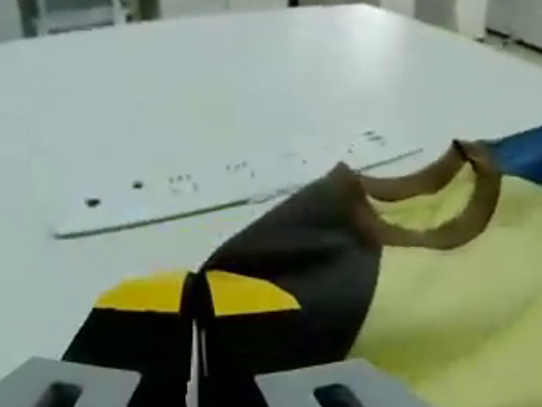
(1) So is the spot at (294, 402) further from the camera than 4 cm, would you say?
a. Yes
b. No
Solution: a
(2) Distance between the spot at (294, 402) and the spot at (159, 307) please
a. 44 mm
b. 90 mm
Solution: a
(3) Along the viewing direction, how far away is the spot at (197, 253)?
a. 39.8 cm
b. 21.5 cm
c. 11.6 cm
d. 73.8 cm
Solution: b
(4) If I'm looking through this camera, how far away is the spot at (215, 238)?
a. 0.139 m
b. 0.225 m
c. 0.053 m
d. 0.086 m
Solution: b
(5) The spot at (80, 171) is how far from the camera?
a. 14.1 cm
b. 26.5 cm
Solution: b
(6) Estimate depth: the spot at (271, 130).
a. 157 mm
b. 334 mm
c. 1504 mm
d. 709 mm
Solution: b
